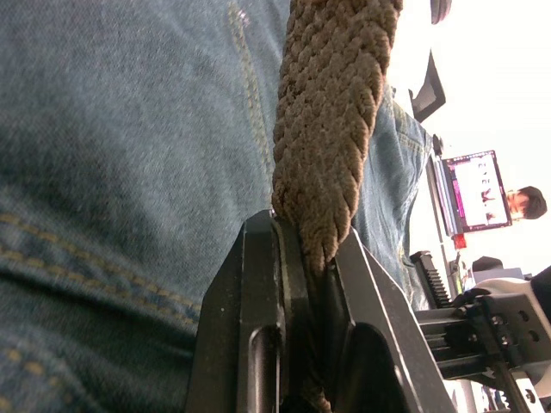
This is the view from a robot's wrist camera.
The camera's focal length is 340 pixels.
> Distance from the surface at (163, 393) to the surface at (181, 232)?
49 mm
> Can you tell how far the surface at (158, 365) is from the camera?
99 mm
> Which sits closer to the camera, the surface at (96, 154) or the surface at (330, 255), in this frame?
The surface at (330, 255)
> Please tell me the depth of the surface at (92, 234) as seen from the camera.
91 mm
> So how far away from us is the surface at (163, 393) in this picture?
98 mm
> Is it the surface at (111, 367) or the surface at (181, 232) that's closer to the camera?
The surface at (111, 367)
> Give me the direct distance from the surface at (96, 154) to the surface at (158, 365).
63 mm
